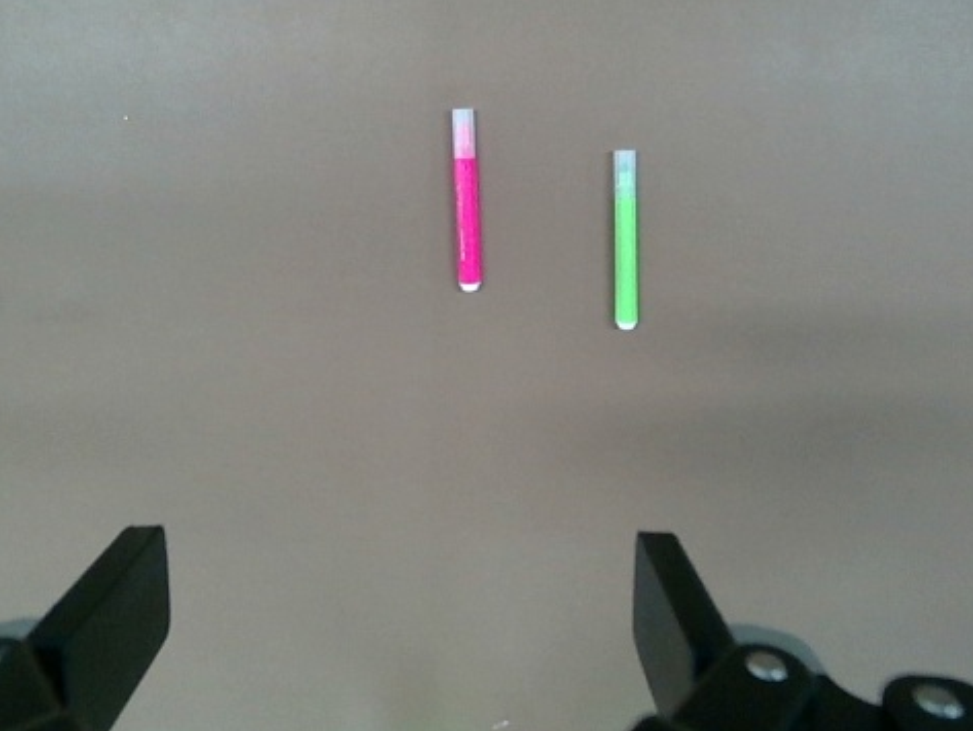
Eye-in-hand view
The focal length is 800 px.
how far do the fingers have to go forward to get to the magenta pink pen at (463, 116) I'd say 0.43 m.
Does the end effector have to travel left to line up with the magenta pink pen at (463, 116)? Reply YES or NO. NO
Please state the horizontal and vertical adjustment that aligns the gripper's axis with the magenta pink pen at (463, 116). It's 0.02 m right and 0.12 m up in the gripper's frame.
